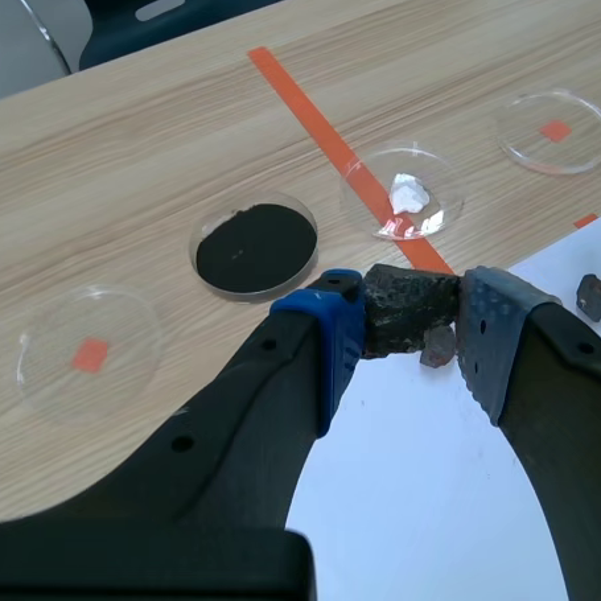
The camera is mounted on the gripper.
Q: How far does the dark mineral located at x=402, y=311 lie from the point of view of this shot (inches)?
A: The dark mineral located at x=402, y=311 sits about 5.7 in away.
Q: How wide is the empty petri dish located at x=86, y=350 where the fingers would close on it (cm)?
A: My estimate is 9.1 cm.
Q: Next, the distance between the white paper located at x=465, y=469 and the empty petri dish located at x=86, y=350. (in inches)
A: Roughly 9.7 in.
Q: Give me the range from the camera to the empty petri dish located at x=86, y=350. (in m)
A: The depth is 0.330 m.
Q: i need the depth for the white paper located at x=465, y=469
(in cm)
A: Roughly 28.4 cm.
